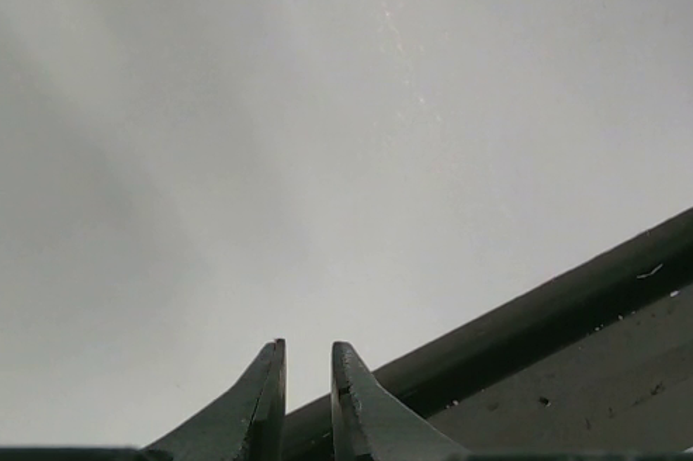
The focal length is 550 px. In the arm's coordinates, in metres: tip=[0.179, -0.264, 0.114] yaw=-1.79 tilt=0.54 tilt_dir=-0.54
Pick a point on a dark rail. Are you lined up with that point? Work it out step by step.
Dark rail: at (533, 321)
Where the gripper would land: (265, 247)
Error right in the image ≈ 0.140 m
Error up in the image ≈ -0.051 m
Image right, in the arm's axes = (cos(yaw), sin(yaw)) = (cos(-1.79), sin(-1.79)) = (-0.217, -0.976)
Image up, in the arm's axes = (-sin(yaw), cos(yaw)) = (0.976, -0.217)
Move = error right * image right + error up * image up = 0.140 * (-0.217, -0.976) + (-0.051) * (0.976, -0.217) = (-0.080, -0.126) m
New position = tip + move = (0.179, -0.264) + (-0.080, -0.126) = (0.099, -0.390) m
Distance to move = sqrt((-0.080)^2 + (-0.126)^2) = 0.149 m
Lined up (within 0.02 m)? 0.149 >= 0.02, so no
